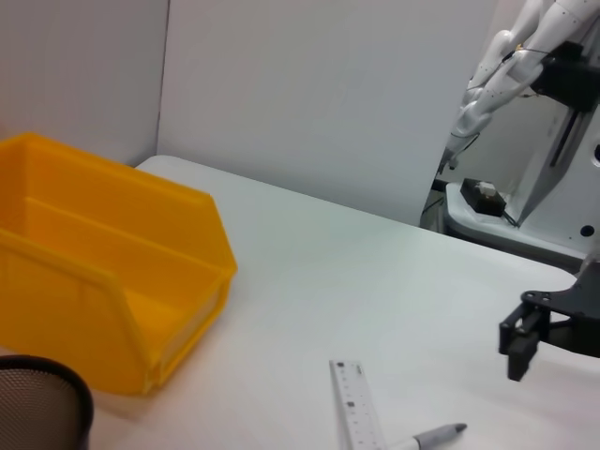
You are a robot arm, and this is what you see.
<question>What depth does the camera see the pen holder at column 37, row 404 at (millimetres)? A rough figure will do.</question>
<answer>324 mm.</answer>
<question>Does the trash can at column 104, row 282 lie farther from the camera than the ruler at column 355, row 408?</question>
<answer>No.</answer>
<question>What's the depth of the spot at column 364, row 424 in this frame (millimetres)? A rough figure will do.</question>
<answer>445 mm.</answer>
<question>Say how far the pen holder at column 37, row 404 is from the ruler at column 355, row 408. I need it in millimetres. A rough figure will do.</question>
<answer>241 mm.</answer>
<question>Would the spot at column 48, row 84 be farther from the viewpoint than the spot at column 569, row 60?</question>
<answer>No.</answer>
